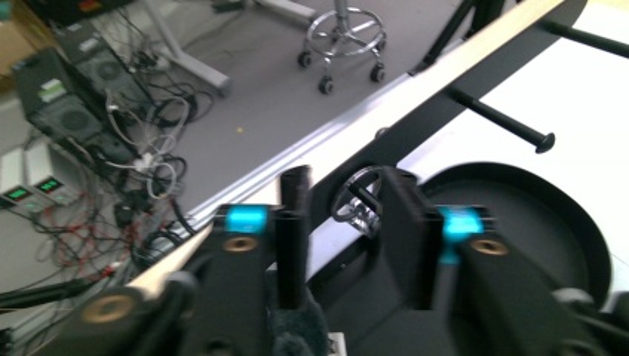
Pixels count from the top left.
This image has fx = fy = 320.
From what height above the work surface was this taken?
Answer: 11.5 inches
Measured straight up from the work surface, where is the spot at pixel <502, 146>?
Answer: 0.0 inches
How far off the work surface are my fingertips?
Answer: 7.6 inches
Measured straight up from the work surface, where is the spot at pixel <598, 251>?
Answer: 0.8 inches
